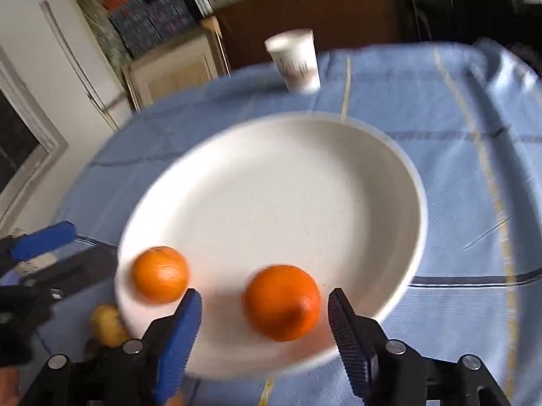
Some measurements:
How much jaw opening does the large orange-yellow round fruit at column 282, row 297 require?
Roughly 43 millimetres.
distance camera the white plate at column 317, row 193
Roughly 236 millimetres.
